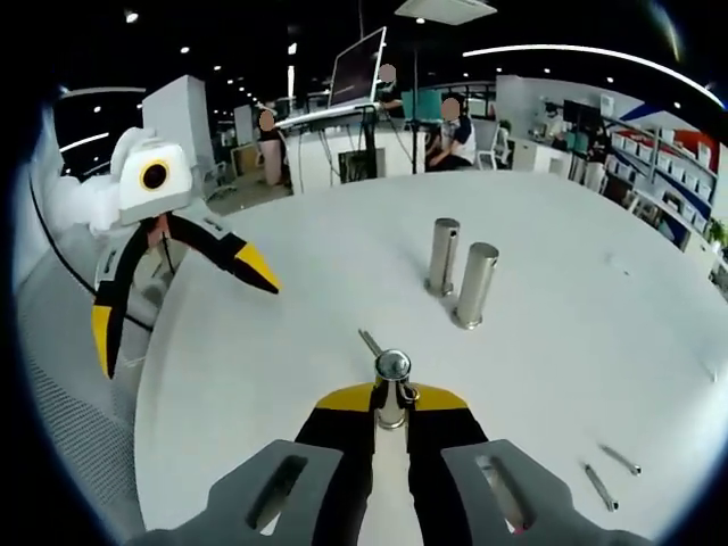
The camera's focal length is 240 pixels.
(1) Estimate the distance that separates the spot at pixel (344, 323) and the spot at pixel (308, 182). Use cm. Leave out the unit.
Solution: 199.9
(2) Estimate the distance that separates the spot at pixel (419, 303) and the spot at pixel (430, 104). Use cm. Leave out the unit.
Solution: 178.9
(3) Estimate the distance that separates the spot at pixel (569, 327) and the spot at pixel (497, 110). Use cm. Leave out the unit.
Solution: 554.8
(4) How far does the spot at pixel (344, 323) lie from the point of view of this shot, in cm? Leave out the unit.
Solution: 18.2
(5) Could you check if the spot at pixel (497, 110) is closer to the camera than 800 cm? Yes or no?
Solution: Yes.
